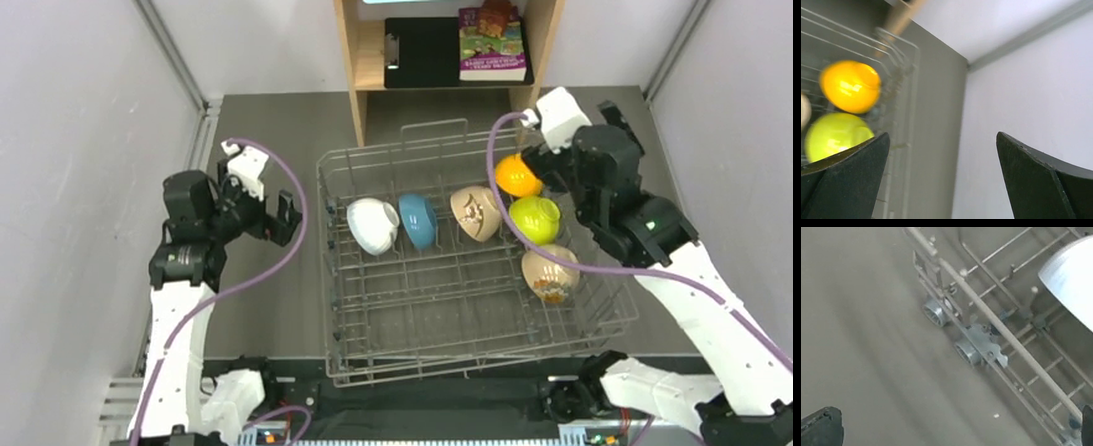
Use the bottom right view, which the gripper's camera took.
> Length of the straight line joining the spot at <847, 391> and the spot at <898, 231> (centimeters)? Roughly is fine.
Approx. 17 centimeters.
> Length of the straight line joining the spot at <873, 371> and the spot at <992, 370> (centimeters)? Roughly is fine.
Approx. 11 centimeters.
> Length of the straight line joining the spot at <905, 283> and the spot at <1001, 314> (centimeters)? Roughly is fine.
Approx. 10 centimeters.
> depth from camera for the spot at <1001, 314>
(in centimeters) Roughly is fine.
Approx. 39 centimeters.
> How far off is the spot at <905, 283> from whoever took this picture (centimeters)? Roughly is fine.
Approx. 41 centimeters.
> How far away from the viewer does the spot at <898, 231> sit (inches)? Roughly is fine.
Approx. 17 inches.
